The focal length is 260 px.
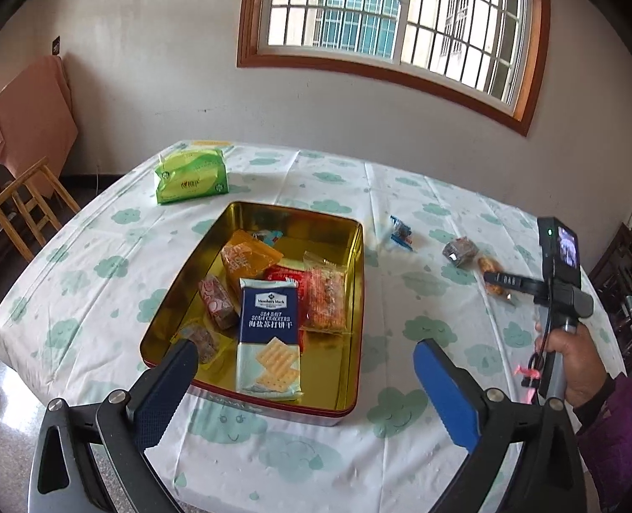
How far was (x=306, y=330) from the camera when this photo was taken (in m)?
0.26

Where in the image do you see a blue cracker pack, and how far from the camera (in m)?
[266, 336], 0.218 m

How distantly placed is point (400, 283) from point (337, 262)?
0.09 meters

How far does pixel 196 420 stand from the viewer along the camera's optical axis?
0.17 metres

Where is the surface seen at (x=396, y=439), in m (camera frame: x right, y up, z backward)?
(0.074, -0.161, -0.180)

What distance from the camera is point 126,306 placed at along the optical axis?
0.791 feet

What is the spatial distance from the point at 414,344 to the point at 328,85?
120.1cm

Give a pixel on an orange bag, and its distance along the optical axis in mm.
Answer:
[248, 256], 278 mm

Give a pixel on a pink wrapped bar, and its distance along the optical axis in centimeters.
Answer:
[217, 303], 22.8 centimeters

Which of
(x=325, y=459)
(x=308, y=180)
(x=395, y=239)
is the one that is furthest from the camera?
(x=308, y=180)

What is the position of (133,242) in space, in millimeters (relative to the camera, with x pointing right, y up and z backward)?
(-274, 23, -319)

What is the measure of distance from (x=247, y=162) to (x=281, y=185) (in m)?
0.14

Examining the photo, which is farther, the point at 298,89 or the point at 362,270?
the point at 298,89

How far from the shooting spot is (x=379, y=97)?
1035mm

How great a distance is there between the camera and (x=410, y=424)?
19.0cm

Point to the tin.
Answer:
(352, 283)

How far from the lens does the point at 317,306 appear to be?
0.25m

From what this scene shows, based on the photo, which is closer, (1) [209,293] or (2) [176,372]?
(2) [176,372]

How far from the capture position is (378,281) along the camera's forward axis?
323 millimetres

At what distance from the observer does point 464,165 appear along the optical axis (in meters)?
1.15

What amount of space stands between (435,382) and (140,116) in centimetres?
187.0
